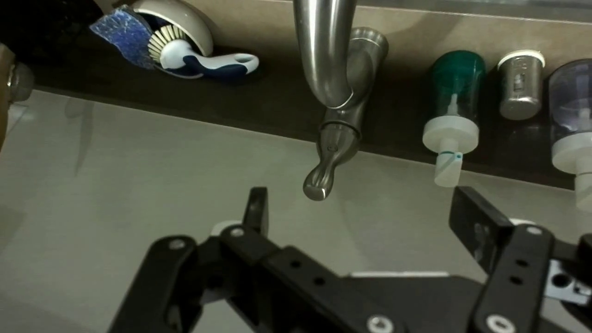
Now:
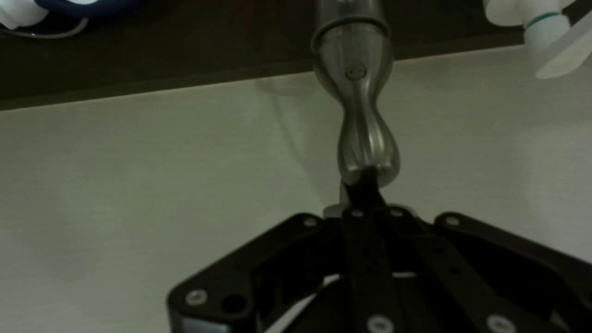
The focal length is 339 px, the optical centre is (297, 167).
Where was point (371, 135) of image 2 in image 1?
[324, 177]
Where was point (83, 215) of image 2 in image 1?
[151, 187]
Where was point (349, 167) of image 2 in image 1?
[307, 185]
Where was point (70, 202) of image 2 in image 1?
[146, 176]
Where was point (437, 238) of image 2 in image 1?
on the gripper
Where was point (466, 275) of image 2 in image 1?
on the gripper
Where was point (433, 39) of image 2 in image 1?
[402, 148]
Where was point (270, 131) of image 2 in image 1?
[286, 171]
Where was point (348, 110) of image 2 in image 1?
[320, 163]
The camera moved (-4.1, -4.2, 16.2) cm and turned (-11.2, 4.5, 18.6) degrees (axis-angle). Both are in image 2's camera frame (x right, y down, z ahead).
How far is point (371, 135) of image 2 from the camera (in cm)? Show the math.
Same point in image 1: (324, 177)
Lens distortion: small
Corrected for the turn = (324, 177) rotated by (11.2, -4.5, -18.6) degrees = (289, 106)
Parallax in x = 289 - 371 = -82 px
Pixels from centre = 289 - 297 = -8 px
Depth = (focal length * move right - pixels from centre * move ahead) / parallax = (339 * (-4.1) - (-8) * 16.2) / (-82) = (-1389.9 - (-129.6)) / (-82) = -1260.3 / (-82) = 15.4 cm
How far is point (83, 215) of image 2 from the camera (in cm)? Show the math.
Same point in image 1: (151, 187)
Lens distortion: small
Corrected for the turn = (151, 187) rotated by (11.2, -4.5, -18.6) degrees = (124, 173)
Parallax in y = 173 - 215 = -42 px
Pixels from centre = 173 - 167 = 6 px
Depth = (focal length * move down - pixels from centre * move ahead) / parallax = (339 * (-4.2) - 6 * 16.2) / (-42) = (-1423.8 - 97.2) / (-42) = -1521 / (-42) = 36.2 cm
